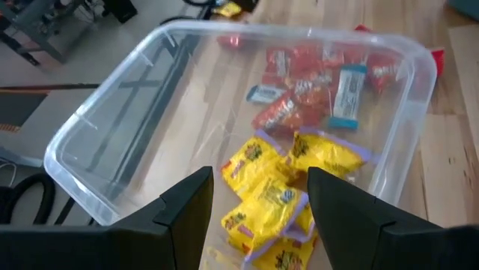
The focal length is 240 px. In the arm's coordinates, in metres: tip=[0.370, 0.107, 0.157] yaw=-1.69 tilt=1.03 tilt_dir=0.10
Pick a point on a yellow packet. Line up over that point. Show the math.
Yellow packet: at (257, 222)
Where the gripper would land: (306, 247)
Gap right in the picture ≈ -0.040 m
Gap up in the picture ≈ 0.020 m
Picture right, in the arm's axes = (cos(yaw), sin(yaw)) = (cos(-1.69), sin(-1.69)) = (-0.119, -0.993)
Picture up, in the arm's axes = (-sin(yaw), cos(yaw)) = (0.993, -0.119)
Move = gap right * picture right + gap up * picture up = -0.040 * (-0.119, -0.993) + 0.020 * (0.993, -0.119) = (0.025, 0.037) m
Target = tip + move = (0.370, 0.107) + (0.025, 0.037) = (0.395, 0.144) m
Length of the move = sqrt(0.025^2 + 0.037^2) = 0.045 m
Lined up already (within 0.02 m)? 0.045 >= 0.02, so no
